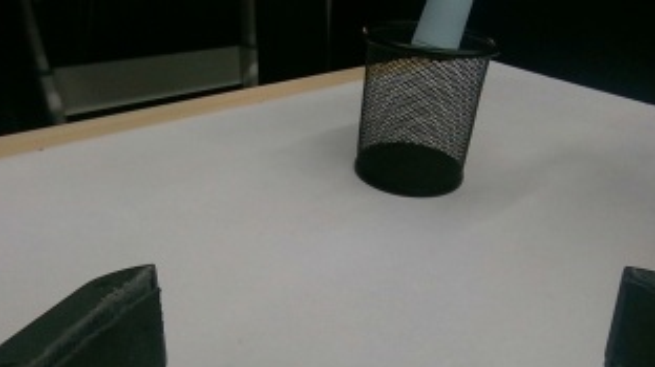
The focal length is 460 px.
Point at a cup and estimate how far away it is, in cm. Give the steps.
Pixel: (423, 84)
Endpoints: (405, 195), (430, 47)
Span in the image = √((430 − 405)² + (195 − 47)²) = 150 px
True span ≈ 9.9 cm
Depth = focal length × true span ÷ span in the image = 460 × 9.9 ÷ 150 = 30.4 cm
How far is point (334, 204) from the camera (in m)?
0.308
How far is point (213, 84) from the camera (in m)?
1.856
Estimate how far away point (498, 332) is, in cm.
22.4
